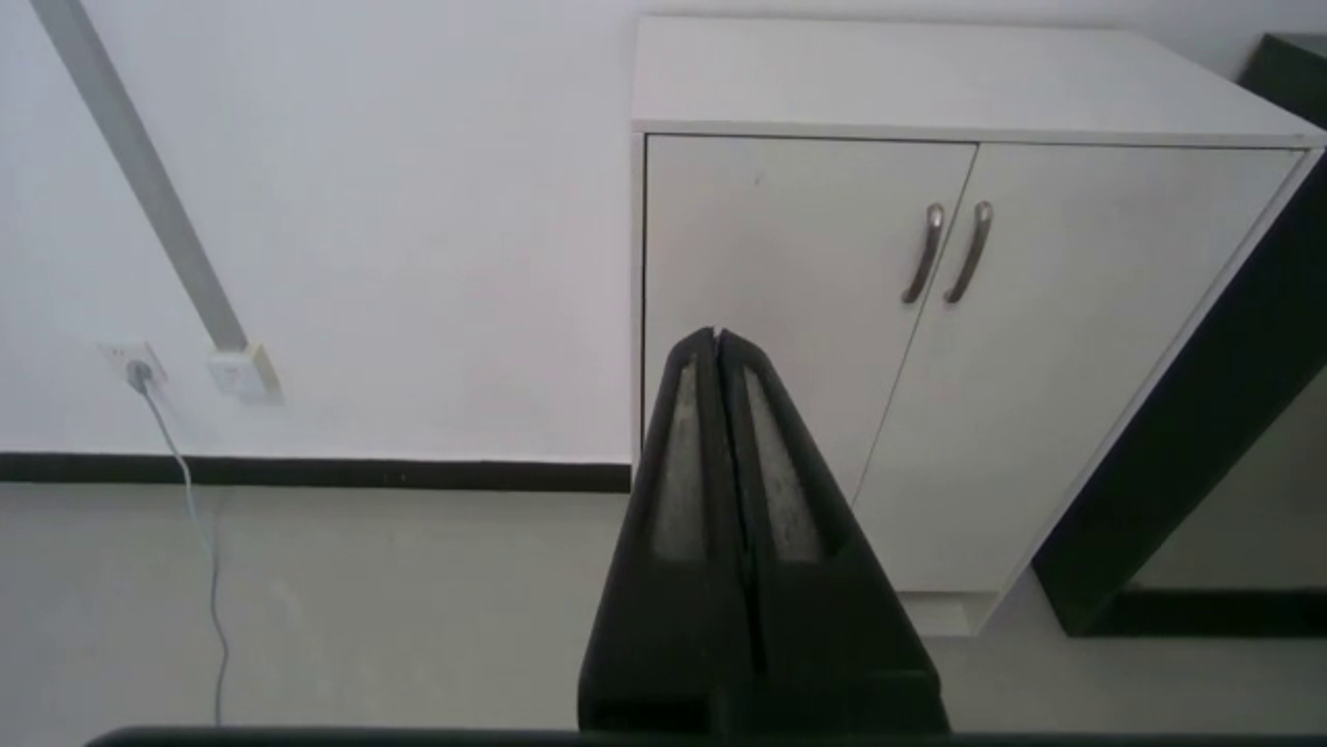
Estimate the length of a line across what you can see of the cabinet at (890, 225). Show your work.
True size ≈ 57.5 cm
Opposite edges: (639, 54), (1141, 395)
Size in pixels = sqrt((1141 - 639)^2 + (395 - 54)^2) = 607 px
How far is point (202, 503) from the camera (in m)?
1.126
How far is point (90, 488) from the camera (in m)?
1.139
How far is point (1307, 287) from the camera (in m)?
0.637
